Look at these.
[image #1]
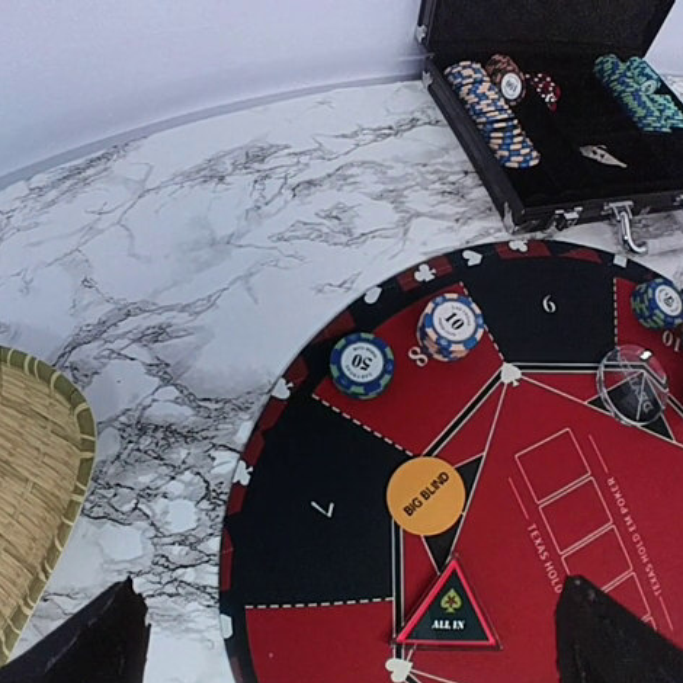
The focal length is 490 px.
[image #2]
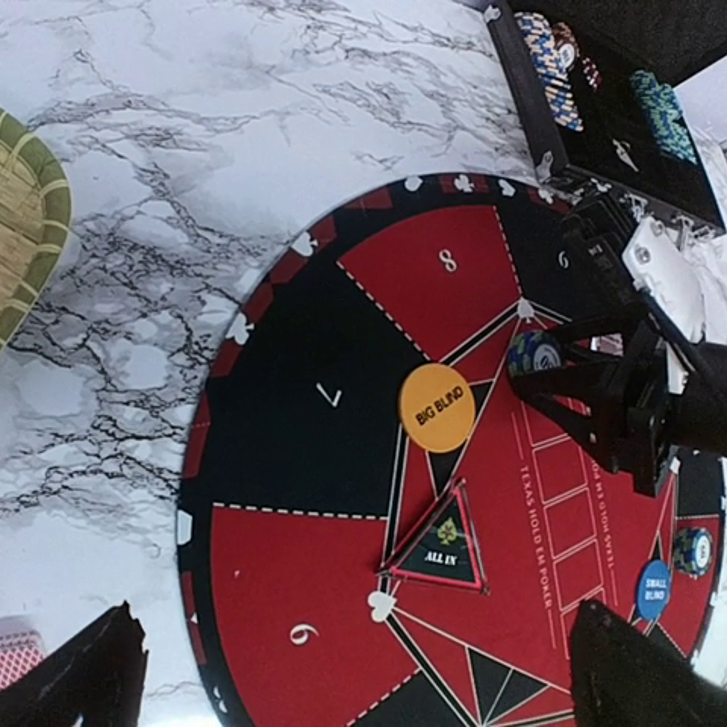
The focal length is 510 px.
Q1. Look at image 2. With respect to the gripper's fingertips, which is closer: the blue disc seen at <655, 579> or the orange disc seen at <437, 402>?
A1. the orange disc

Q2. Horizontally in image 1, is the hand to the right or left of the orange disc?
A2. left

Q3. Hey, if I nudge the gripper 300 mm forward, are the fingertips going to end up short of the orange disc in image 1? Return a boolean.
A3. false

